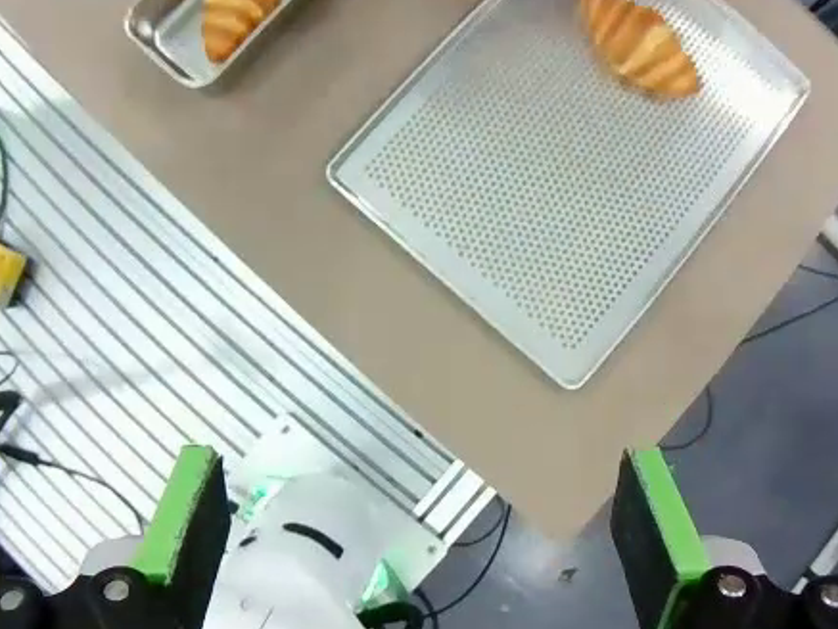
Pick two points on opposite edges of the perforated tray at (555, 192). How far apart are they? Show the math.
True size ≈ 31.0 cm
Edges: (455, 29), (697, 242)
Size in the image = sqrt((697 - 455)^2 + (242 - 29)^2) = 322 px
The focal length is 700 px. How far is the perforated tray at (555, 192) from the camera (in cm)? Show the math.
Depth = focal length * true size / size in the image = 700 * 31.0 / 322 = 67.4 cm
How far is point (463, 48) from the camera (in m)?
0.65
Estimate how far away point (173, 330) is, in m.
0.77
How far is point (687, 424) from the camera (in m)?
1.49
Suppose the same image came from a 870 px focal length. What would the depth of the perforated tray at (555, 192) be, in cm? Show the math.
Depth = focal length * true size / size in the image = 870 * 31.0 / 322 = 83.8 cm
